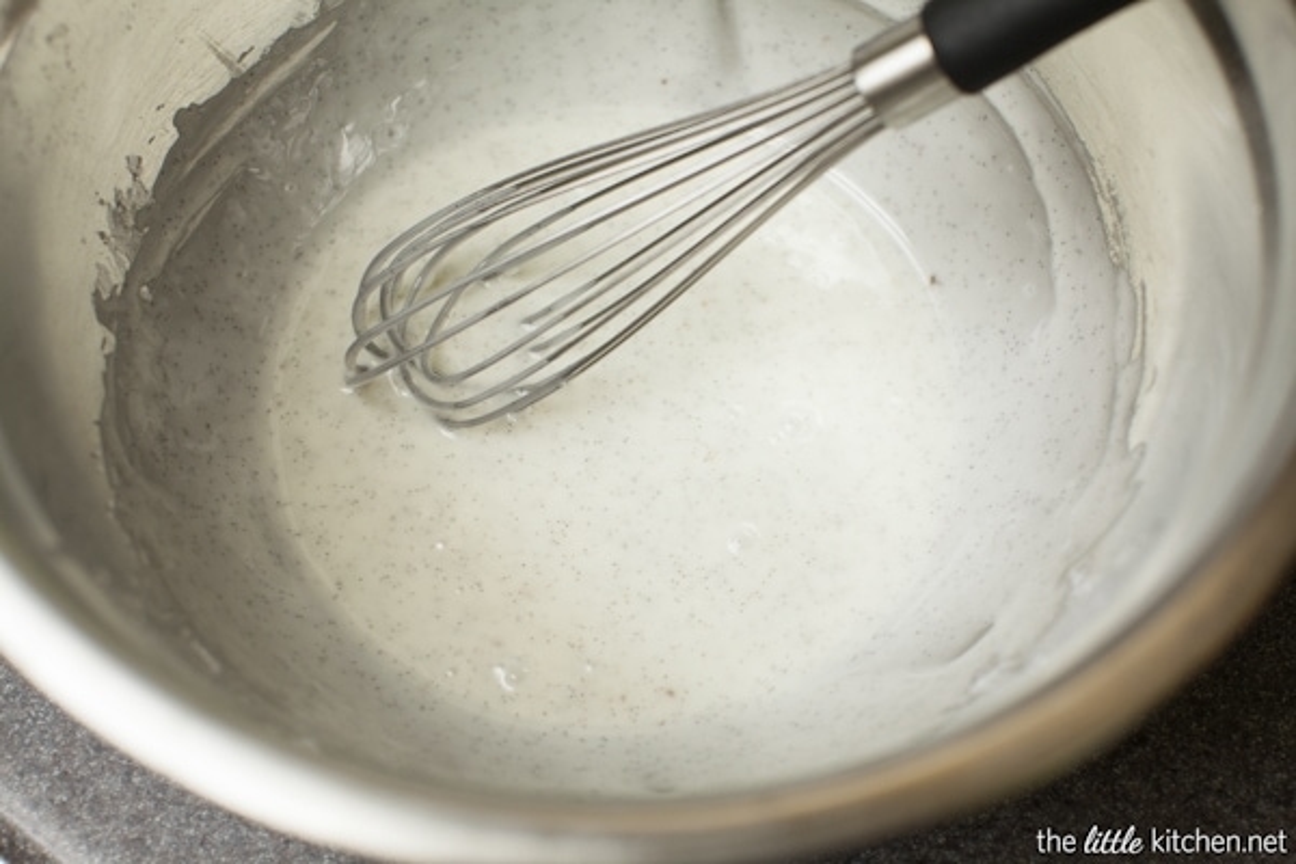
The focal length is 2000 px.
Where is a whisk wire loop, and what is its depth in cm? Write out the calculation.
Position in the image: (584, 249)
Opposite edges: (351, 379), (860, 98)
Span in the image = √((860 − 351)² + (379 − 98)²) = 581 px
Actual span ≈ 13.0 cm
Depth = focal length × actual span / span in the image = 2000 × 13.0 / 581 = 44.8 cm
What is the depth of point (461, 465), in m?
0.438
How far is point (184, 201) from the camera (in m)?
0.430
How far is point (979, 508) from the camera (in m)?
0.426
